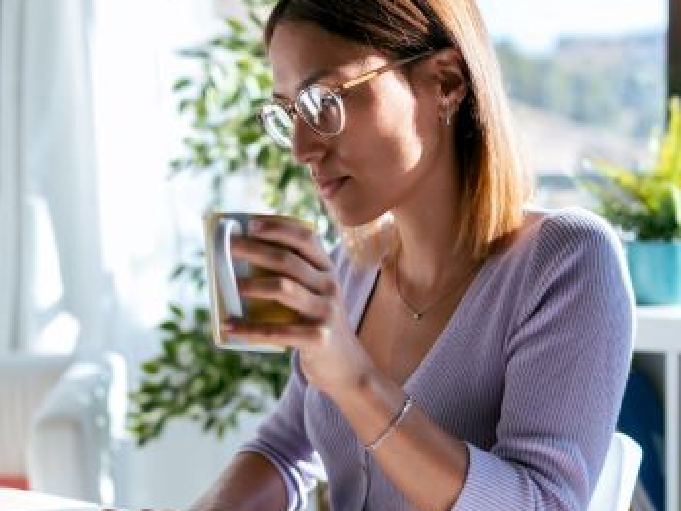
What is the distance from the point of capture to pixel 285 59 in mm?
1466

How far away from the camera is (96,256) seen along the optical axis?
3.48 m

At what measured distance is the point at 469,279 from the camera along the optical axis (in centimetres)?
157

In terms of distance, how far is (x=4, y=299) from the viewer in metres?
3.61

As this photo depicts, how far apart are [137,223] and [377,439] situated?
2.24 meters

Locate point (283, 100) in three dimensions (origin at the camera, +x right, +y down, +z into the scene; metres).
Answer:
(-0.06, -0.17, 1.46)

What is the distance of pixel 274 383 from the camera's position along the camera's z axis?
2.88 metres

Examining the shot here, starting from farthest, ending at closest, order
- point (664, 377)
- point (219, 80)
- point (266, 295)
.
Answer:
point (219, 80) → point (664, 377) → point (266, 295)

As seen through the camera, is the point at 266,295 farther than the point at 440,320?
No

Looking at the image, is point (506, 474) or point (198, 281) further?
point (198, 281)

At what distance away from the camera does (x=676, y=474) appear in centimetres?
238

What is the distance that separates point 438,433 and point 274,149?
160cm

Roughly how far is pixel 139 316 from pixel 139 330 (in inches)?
1.4

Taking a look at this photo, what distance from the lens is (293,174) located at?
2.71 meters

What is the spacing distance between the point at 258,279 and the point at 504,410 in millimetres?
378

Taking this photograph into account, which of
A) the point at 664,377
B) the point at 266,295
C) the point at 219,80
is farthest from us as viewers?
the point at 219,80

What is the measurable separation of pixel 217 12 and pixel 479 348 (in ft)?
6.67

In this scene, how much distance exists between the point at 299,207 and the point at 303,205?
0.01m

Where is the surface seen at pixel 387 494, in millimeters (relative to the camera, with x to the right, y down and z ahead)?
(53, 269, 1494)

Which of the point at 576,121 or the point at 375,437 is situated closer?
the point at 375,437

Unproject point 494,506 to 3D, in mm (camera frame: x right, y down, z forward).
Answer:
(144, 235, 1242)

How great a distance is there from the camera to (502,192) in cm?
155

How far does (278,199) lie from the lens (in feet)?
9.15
